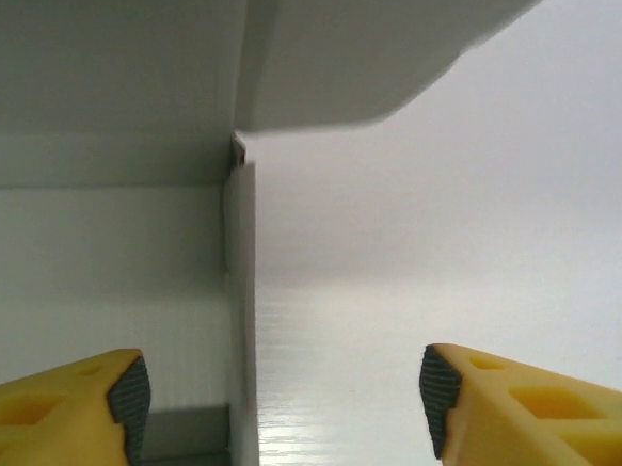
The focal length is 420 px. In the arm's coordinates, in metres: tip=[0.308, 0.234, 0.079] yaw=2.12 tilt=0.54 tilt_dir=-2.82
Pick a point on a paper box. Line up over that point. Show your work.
Paper box: pixel (242, 317)
Spot straight below the gripper: (264, 315)
Error right in the image ≈ -0.009 m
Error up in the image ≈ -0.001 m
Image right, in the arm's axes = (cos(yaw), sin(yaw)) = (cos(2.12), sin(2.12)) = (-0.522, 0.853)
Image up, in the arm's axes = (-sin(yaw), cos(yaw)) = (-0.853, -0.522)
Move = error right * image right + error up * image up = -0.009 * (-0.522, 0.853) + (-0.001) * (-0.853, -0.522) = (0.006, -0.007) m
New position = tip + move = (0.308, 0.234) + (0.006, -0.007) = (0.314, 0.227) m
Distance to move = sqrt(0.006^2 + (-0.007)^2) = 0.009 m
Lined up to begin with (within 0.02 m)? 0.009 < 0.02, so yes
